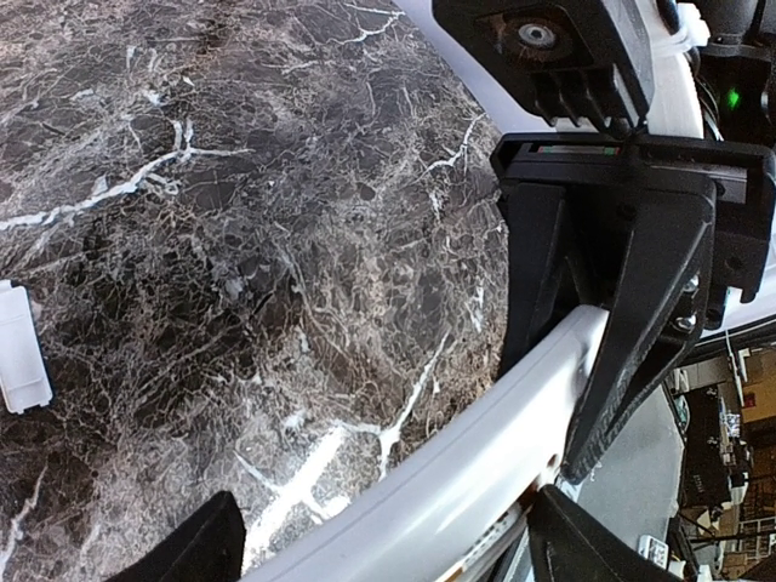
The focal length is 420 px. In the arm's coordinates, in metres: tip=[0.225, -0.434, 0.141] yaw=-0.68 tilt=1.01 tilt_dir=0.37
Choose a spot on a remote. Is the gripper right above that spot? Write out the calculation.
Remote: pixel (485, 449)
Spot straight below the gripper: (387, 513)
Gap right in the image ≈ 0.000 m
Gap up in the image ≈ 0.014 m
Image right, in the arm's axes = (cos(yaw), sin(yaw)) = (cos(-0.68), sin(-0.68)) = (0.778, -0.629)
Image up, in the arm's axes = (-sin(yaw), cos(yaw)) = (0.629, 0.778)
Move = gap right × image right + gap up × image up = 0.000 × (0.778, -0.629) + 0.014 × (0.629, 0.778) = (0.009, 0.011) m
Goal = tip + move = (0.225, -0.434) + (0.009, 0.011) = (0.234, -0.423) m
Length of the move = √(0.009² + 0.011²) = 0.014 m
Lined up (within 0.02 m)? 0.014 < 0.02, so yes
